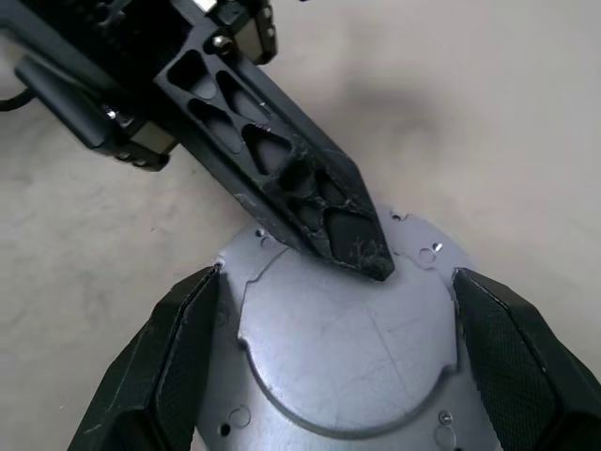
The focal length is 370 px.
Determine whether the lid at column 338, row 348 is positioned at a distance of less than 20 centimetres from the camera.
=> yep
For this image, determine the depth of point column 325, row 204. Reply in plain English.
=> The picture puts point column 325, row 204 at a depth of 9.4 centimetres.
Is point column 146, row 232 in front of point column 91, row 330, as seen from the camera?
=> nope
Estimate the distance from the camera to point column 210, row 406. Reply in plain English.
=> The camera is separated from point column 210, row 406 by 8.6 centimetres.
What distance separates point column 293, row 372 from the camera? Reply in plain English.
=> In this image, the depth of point column 293, row 372 is roughly 8.7 centimetres.
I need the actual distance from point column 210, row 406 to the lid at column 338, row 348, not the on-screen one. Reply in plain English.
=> The vector from point column 210, row 406 to the lid at column 338, row 348 has a length of 3.3 centimetres.
